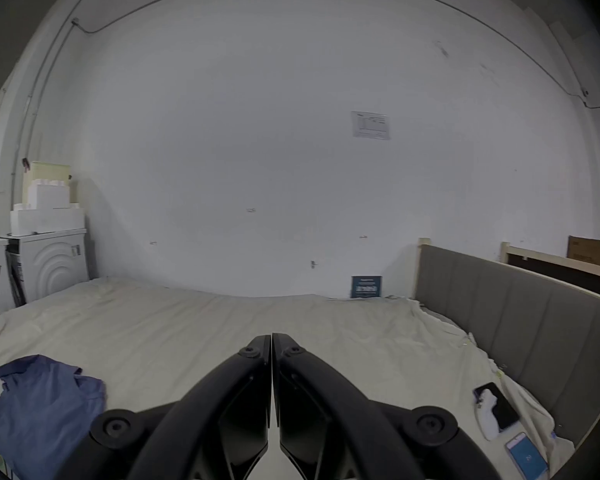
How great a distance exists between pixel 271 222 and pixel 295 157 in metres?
0.370

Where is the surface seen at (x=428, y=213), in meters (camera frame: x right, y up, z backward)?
(0.754, 0.151, -1.153)

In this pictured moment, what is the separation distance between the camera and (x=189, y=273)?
117.7 cm

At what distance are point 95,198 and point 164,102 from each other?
873mm

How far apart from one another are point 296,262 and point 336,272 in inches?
9.00

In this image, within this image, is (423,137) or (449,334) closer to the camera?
(449,334)

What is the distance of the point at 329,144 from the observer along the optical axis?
1.117 m

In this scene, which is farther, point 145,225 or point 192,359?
point 145,225

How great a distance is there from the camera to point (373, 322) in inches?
32.71

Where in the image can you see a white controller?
(486, 412)

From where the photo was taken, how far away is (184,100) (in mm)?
1069

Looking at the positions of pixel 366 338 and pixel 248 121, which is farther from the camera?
pixel 248 121

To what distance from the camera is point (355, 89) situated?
1080 millimetres

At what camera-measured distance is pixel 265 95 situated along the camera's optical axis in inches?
42.63

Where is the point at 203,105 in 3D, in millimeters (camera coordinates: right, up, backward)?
(-564, 820, -1079)

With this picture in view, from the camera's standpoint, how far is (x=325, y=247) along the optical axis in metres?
1.171

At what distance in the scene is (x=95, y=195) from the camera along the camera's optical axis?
1119 mm

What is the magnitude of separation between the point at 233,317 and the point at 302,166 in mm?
821
